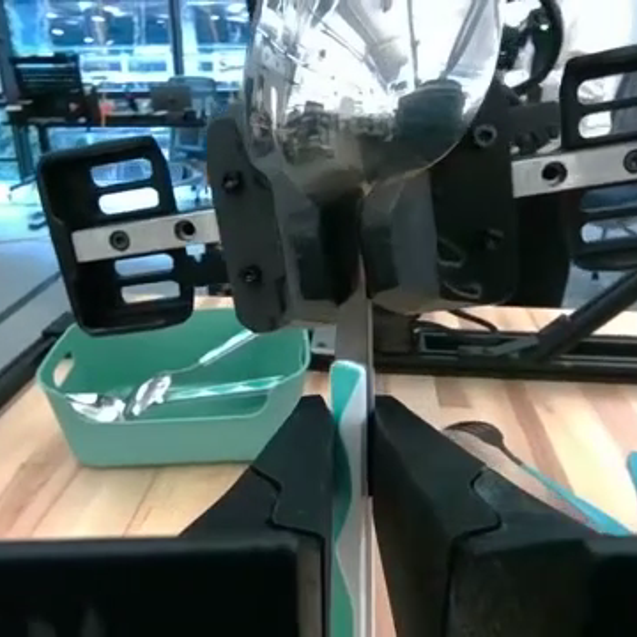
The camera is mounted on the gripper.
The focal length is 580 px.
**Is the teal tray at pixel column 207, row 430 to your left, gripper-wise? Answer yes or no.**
Yes.

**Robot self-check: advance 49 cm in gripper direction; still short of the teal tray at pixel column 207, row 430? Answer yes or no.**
No.

